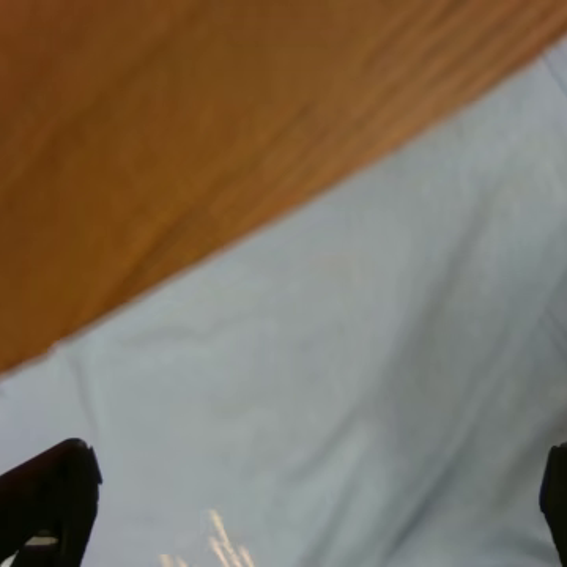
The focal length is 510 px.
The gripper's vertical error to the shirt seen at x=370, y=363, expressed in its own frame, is 0.070 meters down.
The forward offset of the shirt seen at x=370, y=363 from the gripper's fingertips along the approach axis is 0.142 meters.
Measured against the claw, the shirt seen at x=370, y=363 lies right.
